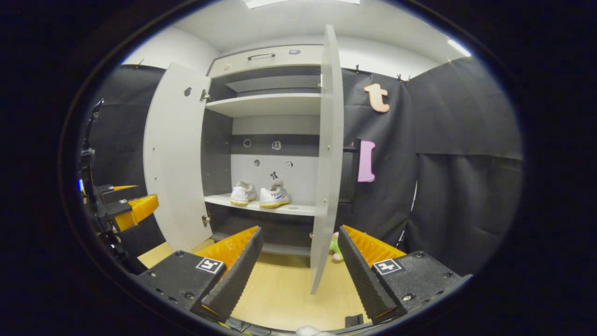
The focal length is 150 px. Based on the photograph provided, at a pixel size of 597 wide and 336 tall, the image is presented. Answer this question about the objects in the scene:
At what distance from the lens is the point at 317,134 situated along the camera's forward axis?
28.31 inches

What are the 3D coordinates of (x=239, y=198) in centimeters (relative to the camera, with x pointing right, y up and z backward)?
(-21.3, -10.9, -49.3)

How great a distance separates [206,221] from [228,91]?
0.73 metres

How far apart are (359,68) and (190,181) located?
135.7 centimetres

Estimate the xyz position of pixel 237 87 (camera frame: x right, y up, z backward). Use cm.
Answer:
(-32.7, 49.8, -61.8)

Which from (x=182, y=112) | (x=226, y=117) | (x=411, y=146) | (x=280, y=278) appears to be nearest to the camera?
(x=182, y=112)

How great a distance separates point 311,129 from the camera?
0.72 m

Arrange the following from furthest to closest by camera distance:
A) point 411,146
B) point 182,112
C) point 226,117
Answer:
point 411,146
point 226,117
point 182,112

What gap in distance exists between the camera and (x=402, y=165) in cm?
89.6

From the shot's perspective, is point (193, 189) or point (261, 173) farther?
point (261, 173)

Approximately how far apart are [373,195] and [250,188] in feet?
2.73

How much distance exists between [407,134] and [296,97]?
89.7cm

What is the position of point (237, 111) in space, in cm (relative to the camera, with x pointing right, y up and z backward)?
(-29.6, 32.5, -61.4)

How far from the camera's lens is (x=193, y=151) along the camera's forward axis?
45.9cm

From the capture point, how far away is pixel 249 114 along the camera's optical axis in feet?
2.26

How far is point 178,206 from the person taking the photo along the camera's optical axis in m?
0.38

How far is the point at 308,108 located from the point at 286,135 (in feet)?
0.65

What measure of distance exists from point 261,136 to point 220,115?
25.2 cm

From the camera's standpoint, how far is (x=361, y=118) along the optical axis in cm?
90.3

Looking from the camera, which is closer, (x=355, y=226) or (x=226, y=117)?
(x=226, y=117)

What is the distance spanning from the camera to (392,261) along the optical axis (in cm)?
6.5

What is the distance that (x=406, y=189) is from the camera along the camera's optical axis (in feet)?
2.99

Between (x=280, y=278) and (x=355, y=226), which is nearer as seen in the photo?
(x=280, y=278)
